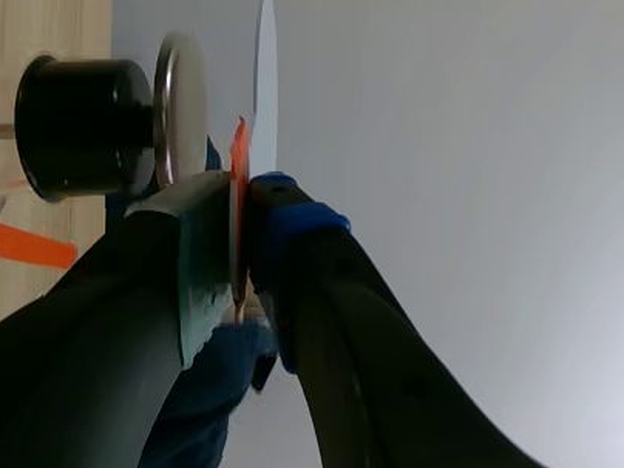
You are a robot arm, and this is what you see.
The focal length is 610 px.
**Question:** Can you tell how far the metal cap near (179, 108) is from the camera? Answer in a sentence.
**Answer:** The distance from the camera to the metal cap near (179, 108) comes out to 148 millimetres.

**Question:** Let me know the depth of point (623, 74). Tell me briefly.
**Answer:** Point (623, 74) appears at a camera distance of 936 millimetres.

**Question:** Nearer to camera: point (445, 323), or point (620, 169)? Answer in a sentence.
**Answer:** Point (445, 323) and point (620, 169) differ in depth, and the closer of them is point (620, 169).

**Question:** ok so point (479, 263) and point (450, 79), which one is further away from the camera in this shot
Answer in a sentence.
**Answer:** Depth comparison of point (479, 263) and point (450, 79): the farther is point (479, 263).

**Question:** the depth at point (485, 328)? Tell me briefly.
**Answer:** In camera coordinates, point (485, 328) has a depth of 1236 millimetres.

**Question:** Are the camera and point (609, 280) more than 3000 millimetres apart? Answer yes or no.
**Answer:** no

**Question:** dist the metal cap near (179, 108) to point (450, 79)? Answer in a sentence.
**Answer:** The segment joining the metal cap near (179, 108) and point (450, 79) has a length of 833 millimetres.

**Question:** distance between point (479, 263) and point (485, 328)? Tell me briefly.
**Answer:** Going straight from point (479, 263) to point (485, 328) covers 170 millimetres.

